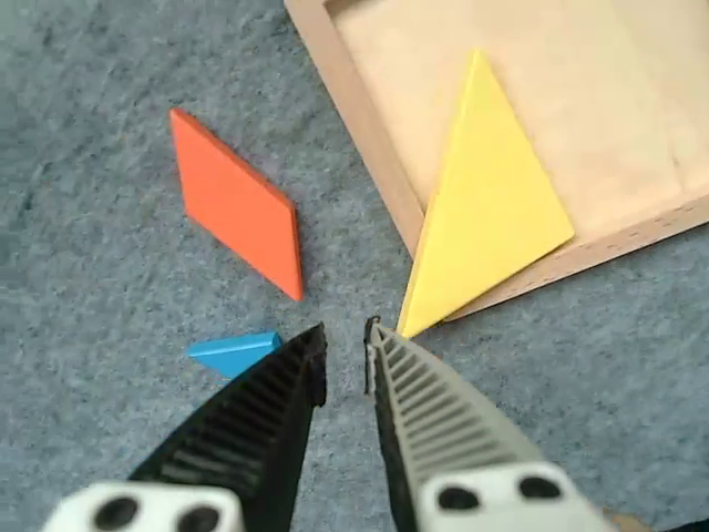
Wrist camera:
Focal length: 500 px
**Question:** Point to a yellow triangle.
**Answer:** (487, 212)

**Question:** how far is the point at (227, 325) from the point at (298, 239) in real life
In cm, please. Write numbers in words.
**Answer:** four centimetres

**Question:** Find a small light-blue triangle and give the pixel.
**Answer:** (235, 353)

